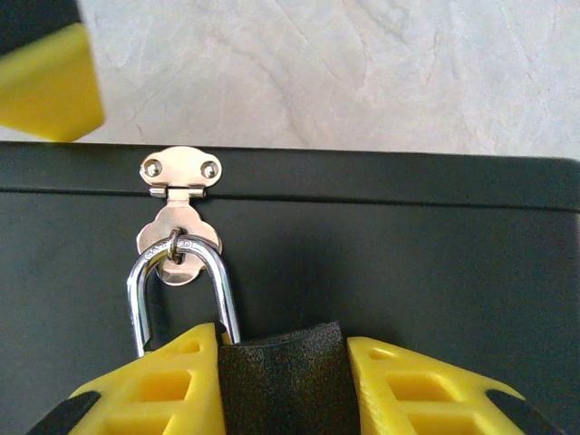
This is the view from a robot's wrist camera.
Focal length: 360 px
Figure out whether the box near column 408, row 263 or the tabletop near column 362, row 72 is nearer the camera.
the box
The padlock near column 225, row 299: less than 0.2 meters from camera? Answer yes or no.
yes
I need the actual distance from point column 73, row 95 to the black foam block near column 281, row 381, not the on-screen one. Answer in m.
about 0.087 meters
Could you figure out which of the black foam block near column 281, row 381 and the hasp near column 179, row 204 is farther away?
the hasp
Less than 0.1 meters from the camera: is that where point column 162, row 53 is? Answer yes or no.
no
